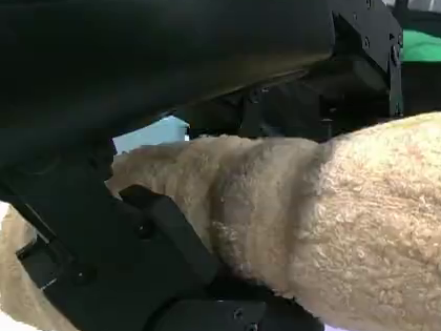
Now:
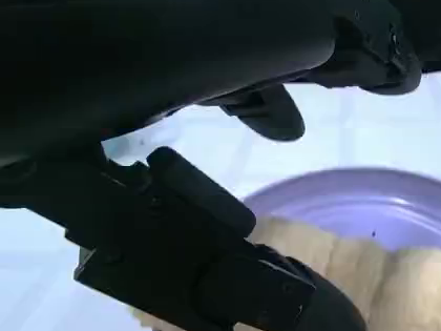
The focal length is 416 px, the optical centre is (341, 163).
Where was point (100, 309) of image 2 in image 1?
out of view
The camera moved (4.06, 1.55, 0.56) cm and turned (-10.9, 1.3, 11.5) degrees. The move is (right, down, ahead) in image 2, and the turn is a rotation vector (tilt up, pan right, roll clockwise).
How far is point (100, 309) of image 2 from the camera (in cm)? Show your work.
In image 1: out of view, so can't triangulate
Estimated depth ≈ 22.9 cm
